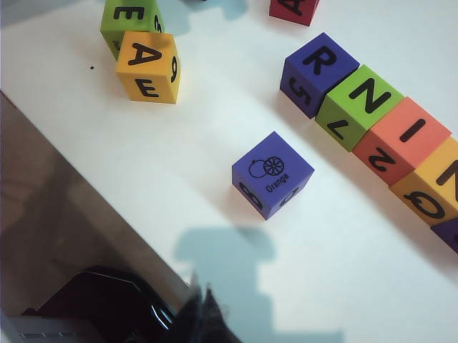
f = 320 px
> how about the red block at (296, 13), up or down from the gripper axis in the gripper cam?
Up
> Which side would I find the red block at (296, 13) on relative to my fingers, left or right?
Right
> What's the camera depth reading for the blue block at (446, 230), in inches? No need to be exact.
11 inches
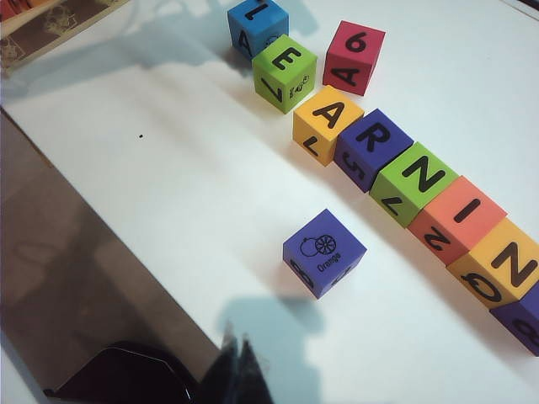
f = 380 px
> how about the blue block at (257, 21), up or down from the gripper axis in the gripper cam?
Up
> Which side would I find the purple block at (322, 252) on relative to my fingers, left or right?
Right
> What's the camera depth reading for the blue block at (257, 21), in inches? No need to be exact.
17 inches
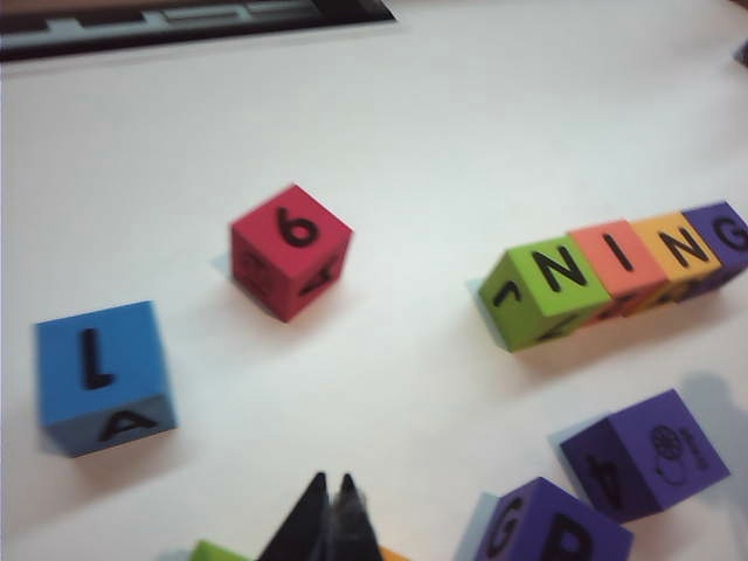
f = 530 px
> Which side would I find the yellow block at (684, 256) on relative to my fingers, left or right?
Right
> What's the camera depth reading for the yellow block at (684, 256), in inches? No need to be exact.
14 inches
